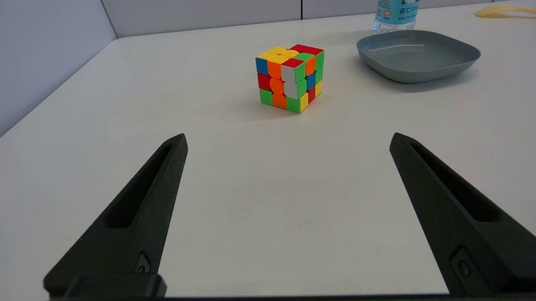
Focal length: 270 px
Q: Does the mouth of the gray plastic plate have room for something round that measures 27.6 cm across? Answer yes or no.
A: no
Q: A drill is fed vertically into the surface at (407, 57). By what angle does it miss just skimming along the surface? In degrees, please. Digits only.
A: 88
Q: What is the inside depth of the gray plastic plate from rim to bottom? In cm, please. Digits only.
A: 2.2
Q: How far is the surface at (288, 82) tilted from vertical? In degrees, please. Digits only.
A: 3
